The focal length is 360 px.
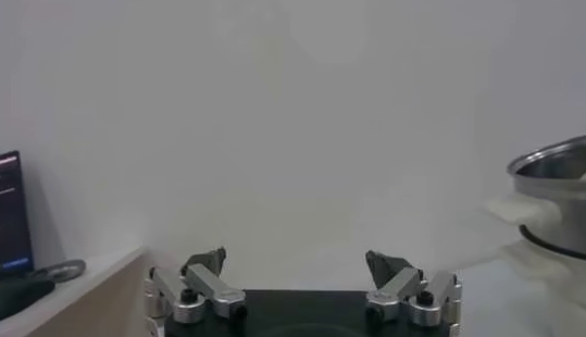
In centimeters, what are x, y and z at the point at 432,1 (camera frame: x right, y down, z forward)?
(25.4, -30.4, 65.6)

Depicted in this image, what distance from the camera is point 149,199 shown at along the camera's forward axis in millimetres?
722

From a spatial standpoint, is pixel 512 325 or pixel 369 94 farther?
pixel 369 94

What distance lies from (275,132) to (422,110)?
279 millimetres

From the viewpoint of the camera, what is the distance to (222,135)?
0.701 m

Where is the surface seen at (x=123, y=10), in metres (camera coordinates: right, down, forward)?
(-0.333, -0.310, 0.687)

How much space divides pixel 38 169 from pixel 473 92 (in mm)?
882

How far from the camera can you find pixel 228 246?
72.1 cm

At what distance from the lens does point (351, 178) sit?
69.5 cm

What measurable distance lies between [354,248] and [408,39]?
1.337ft

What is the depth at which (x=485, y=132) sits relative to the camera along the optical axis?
0.673 metres

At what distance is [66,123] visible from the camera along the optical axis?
2.353 feet

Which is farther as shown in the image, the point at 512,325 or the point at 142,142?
the point at 142,142

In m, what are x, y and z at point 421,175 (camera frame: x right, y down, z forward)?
(0.244, 0.013, 0.688)

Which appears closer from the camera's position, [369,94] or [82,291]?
[82,291]

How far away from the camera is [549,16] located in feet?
2.122

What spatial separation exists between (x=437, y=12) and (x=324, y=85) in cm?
24.2

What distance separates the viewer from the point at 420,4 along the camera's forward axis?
2.158 feet

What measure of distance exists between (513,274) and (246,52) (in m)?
0.620

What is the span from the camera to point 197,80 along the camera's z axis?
0.693 meters

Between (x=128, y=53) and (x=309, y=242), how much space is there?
0.517 meters
